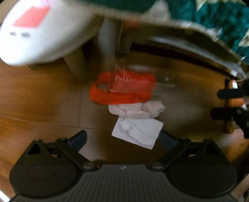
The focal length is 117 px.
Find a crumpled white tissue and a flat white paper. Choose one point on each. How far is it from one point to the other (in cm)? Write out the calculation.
Crumpled white tissue: pixel (137, 110), depth ≈ 30.0 cm
Flat white paper: pixel (151, 126), depth ≈ 31.5 cm
Offset across the image ≈ 6.4 cm
Depth offset = 31.5 - 30.0 = 1.5 cm
Straight-line distance = √(offset across the image² + depth offset²) = √(6.4² + 1.5²) = 6.6 cm
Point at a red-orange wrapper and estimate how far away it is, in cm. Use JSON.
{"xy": [115, 96], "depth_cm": 28.0}
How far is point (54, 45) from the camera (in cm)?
13.6
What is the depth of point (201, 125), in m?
0.362
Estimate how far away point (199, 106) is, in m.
0.365
